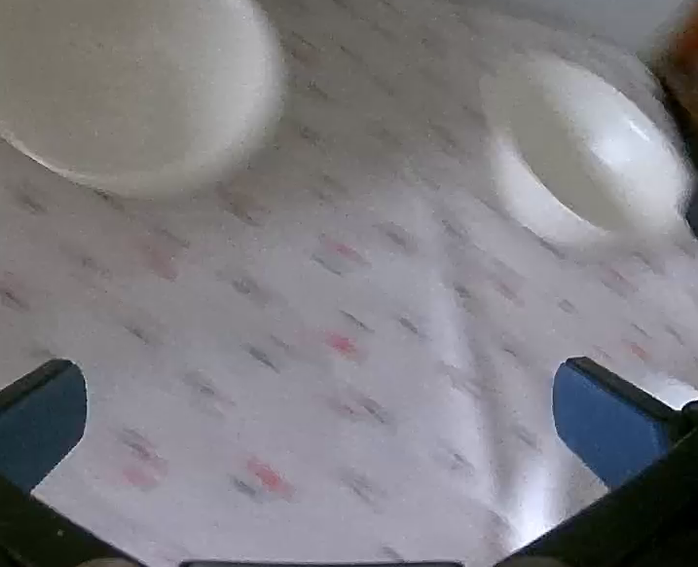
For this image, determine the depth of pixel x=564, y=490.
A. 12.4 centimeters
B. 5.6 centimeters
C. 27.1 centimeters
C. 27.1 centimeters
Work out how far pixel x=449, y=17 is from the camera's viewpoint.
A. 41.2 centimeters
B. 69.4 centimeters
A. 41.2 centimeters
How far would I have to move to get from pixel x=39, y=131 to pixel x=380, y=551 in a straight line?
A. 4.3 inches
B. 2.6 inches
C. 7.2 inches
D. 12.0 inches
C. 7.2 inches
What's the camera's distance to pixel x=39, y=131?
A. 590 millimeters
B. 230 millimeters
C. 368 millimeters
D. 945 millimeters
B. 230 millimeters
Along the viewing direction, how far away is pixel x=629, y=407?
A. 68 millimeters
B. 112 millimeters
B. 112 millimeters
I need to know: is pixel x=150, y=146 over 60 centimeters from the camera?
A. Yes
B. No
B. No
